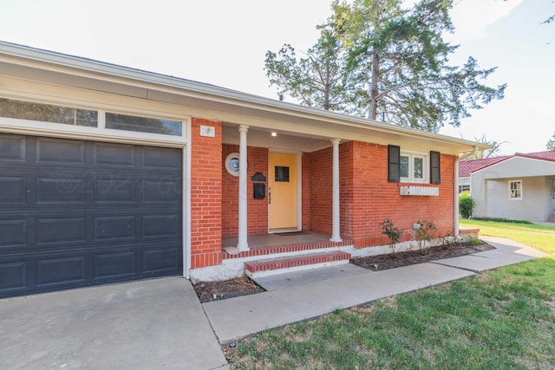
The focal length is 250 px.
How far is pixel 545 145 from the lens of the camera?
32.2 metres

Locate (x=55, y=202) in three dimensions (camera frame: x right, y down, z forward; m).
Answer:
(-2.84, 0.22, 3.16)

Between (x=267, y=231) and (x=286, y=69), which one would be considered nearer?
(x=267, y=231)

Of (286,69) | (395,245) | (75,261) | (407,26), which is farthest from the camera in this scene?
(286,69)

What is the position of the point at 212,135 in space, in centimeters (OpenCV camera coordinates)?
(-103, -78, 390)

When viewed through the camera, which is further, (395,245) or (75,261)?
(395,245)

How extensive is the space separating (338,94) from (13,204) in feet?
40.4

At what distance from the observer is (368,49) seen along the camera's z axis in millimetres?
9836

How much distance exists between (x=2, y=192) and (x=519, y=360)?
556cm

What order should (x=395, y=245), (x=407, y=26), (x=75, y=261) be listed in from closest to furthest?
1. (x=75, y=261)
2. (x=395, y=245)
3. (x=407, y=26)

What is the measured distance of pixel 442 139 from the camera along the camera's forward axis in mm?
5938

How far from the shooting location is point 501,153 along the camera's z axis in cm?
3553

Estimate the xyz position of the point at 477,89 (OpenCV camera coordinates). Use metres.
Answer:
(7.38, -3.52, 9.13)

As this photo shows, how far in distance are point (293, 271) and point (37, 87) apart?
431cm

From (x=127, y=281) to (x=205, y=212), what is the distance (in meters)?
1.42

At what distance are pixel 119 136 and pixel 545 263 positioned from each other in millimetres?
7895

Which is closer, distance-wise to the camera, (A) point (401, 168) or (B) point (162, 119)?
(B) point (162, 119)

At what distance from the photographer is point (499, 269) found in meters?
4.55

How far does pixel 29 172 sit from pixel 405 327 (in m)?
4.70

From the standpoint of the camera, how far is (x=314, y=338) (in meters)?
2.33

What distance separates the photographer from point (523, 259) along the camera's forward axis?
5242 millimetres

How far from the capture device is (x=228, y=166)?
5.54 m

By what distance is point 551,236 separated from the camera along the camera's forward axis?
8.23 metres
